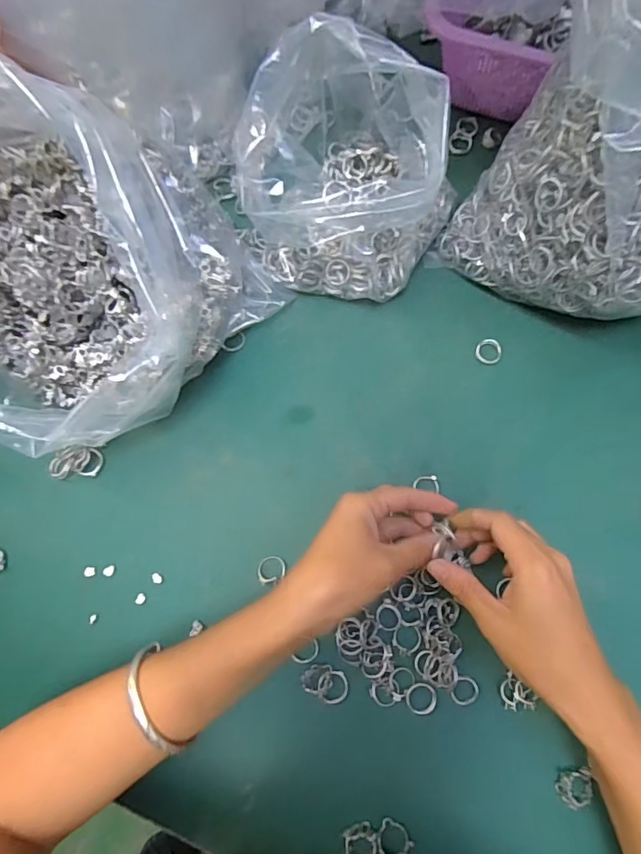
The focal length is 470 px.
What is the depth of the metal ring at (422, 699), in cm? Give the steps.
Edge pixels: (404, 699), (437, 699)
Actual size ≈ 2.4 cm
Size in the image = 437 - 404 = 33 px
Depth = focal length × actual size / size in the image = 470 × 2.4 / 33 = 34.2 cm
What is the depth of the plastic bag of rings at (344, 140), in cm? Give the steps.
Edge pixels: (344, 16), (344, 299)
Actual size ≈ 21.8 cm
Size in the image = 299 - 16 = 283 px
Depth = focal length × actual size / size in the image = 470 × 21.8 / 283 = 36.2 cm
